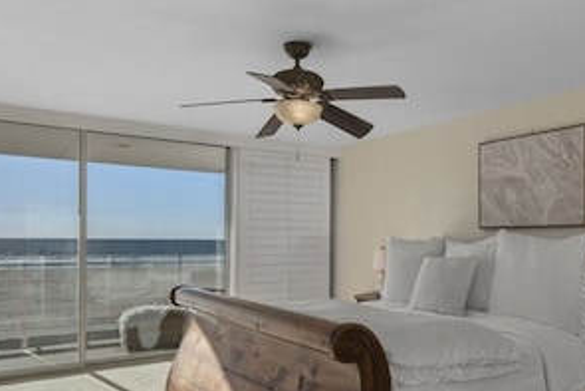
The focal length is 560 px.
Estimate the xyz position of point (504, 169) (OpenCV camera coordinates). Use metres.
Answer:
(1.75, -0.21, 4.39)

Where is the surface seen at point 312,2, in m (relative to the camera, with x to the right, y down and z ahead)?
(0.11, -0.90, 2.69)

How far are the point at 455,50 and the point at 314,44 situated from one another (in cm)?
83

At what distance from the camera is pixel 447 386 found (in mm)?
2450

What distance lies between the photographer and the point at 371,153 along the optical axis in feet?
20.0

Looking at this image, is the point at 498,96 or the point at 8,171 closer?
the point at 498,96

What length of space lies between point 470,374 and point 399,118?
115 inches

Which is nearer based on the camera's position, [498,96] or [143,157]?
[498,96]

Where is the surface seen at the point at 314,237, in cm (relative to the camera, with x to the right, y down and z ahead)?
(29, 49, 655)

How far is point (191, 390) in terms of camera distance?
3533 mm

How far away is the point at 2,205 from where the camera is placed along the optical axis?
17.4 ft

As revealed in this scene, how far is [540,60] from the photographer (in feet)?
10.9

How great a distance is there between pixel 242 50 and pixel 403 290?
84.0 inches

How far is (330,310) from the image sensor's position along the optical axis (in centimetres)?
330

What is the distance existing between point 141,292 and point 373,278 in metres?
2.38

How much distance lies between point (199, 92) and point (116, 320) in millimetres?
2564

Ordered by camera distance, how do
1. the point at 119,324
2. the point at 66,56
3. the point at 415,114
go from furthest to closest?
the point at 119,324
the point at 415,114
the point at 66,56

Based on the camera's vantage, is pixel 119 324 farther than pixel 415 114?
Yes

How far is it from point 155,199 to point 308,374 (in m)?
3.81

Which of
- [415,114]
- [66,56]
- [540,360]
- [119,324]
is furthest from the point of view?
[119,324]

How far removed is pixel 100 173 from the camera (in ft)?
18.5

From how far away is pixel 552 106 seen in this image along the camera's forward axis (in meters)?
4.08

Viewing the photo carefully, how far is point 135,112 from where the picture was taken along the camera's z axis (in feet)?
17.1
